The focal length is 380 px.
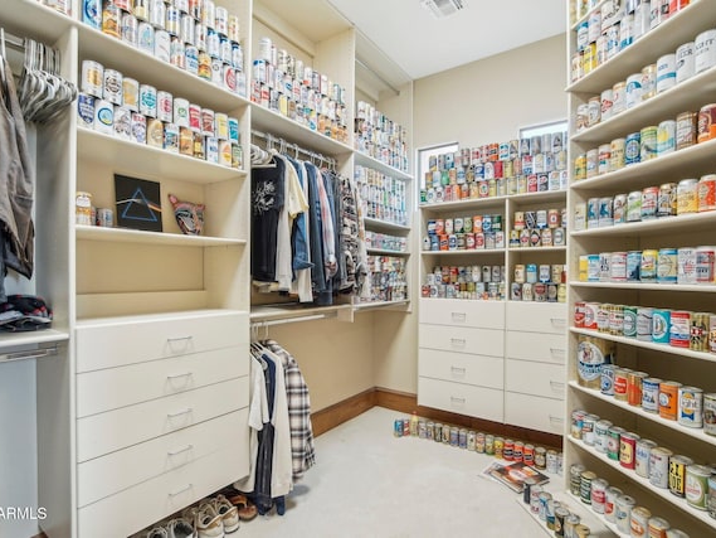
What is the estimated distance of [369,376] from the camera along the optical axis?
3620 millimetres

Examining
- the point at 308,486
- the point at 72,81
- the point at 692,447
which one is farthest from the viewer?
the point at 308,486

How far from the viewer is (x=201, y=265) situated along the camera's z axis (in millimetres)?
2166

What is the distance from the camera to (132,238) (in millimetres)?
1692

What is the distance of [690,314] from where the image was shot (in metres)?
1.39

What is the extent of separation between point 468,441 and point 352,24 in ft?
10.1

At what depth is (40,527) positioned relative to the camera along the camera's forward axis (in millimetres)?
1583

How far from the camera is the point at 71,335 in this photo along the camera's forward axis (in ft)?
4.39

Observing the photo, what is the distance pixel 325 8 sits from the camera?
255 centimetres

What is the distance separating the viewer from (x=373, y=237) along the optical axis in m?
3.05

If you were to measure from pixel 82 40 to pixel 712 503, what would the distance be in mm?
2795

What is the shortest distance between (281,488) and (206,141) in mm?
1709

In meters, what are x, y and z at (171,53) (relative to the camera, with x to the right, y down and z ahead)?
(-0.82, -0.94, 1.68)

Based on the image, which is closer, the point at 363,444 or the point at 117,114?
the point at 117,114

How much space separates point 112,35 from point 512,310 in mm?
2622

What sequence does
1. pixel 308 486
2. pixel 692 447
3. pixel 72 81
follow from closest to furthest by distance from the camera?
pixel 72 81 < pixel 692 447 < pixel 308 486

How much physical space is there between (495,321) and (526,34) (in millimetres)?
2164

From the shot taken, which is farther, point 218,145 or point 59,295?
point 218,145

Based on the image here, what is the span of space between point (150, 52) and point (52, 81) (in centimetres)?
45

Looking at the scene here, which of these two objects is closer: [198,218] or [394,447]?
[198,218]

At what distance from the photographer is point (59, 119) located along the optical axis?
1.44 m

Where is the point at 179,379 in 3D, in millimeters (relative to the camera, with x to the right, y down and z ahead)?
(-756, 470, 1624)

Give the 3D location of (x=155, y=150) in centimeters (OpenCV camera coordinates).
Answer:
(-84, -49, 160)
